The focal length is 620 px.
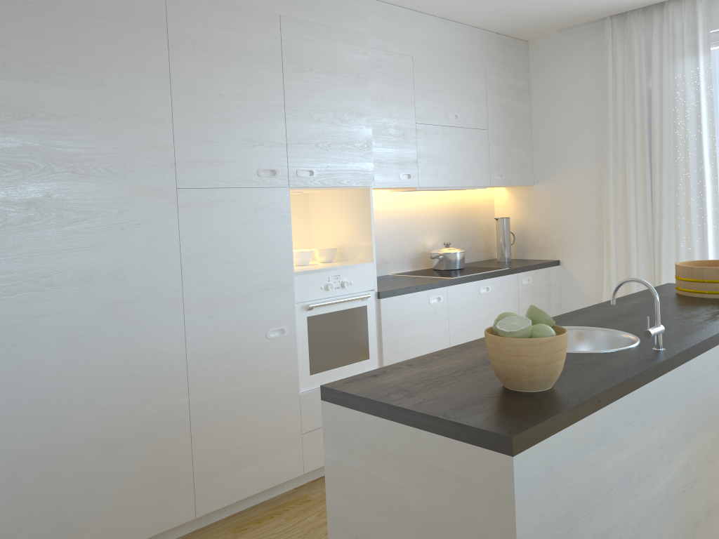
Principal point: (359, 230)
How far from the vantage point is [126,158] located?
2536mm

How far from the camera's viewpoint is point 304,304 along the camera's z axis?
318 centimetres

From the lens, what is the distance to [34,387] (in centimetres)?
229

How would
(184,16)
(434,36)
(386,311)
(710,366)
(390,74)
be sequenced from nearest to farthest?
(710,366) → (184,16) → (386,311) → (390,74) → (434,36)

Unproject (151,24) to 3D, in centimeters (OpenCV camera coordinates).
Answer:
(-88, -86, 262)

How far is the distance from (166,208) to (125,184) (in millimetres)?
198

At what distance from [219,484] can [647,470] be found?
1.88m

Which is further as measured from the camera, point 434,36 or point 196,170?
point 434,36

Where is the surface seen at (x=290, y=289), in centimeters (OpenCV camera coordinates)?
(-34, 29, 309)

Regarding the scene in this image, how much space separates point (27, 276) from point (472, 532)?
181 centimetres

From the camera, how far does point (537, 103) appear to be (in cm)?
495

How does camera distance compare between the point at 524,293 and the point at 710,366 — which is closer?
the point at 710,366

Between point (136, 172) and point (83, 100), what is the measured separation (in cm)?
34

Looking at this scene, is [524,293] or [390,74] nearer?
[390,74]

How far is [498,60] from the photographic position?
4690 mm

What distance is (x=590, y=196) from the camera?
4674 millimetres

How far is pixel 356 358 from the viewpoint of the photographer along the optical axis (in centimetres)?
342

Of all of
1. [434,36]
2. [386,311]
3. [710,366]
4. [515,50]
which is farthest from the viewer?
[515,50]

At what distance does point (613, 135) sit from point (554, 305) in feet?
4.45

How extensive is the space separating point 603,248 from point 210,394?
315 centimetres

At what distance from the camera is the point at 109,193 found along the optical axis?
8.16 ft

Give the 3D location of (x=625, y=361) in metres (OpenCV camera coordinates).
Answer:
(0.76, 0.37, 1.76)

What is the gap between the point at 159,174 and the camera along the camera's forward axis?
263 cm
